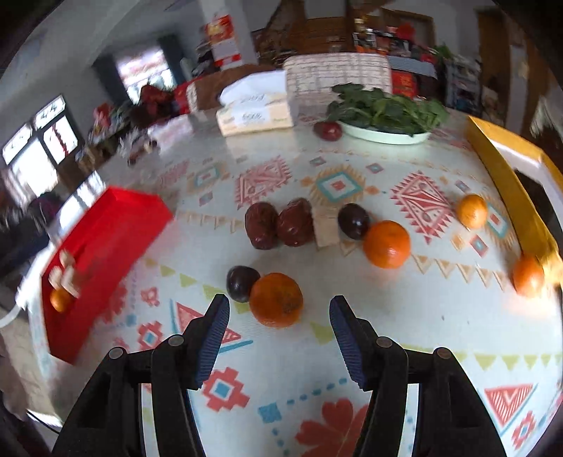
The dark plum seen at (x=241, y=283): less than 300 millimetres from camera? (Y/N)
Y.
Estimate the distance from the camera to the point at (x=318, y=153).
267 millimetres.
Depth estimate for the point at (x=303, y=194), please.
217 millimetres.
